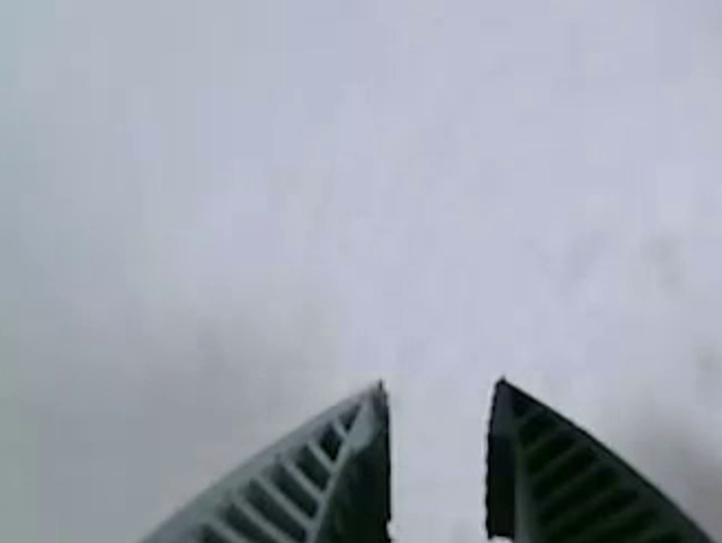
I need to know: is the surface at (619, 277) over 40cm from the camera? No
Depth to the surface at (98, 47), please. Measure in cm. 28.7cm
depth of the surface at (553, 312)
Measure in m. 0.228m
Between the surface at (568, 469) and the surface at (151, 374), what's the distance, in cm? 14.3cm
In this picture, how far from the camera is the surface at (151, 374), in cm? 23.8cm
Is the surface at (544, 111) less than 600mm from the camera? Yes
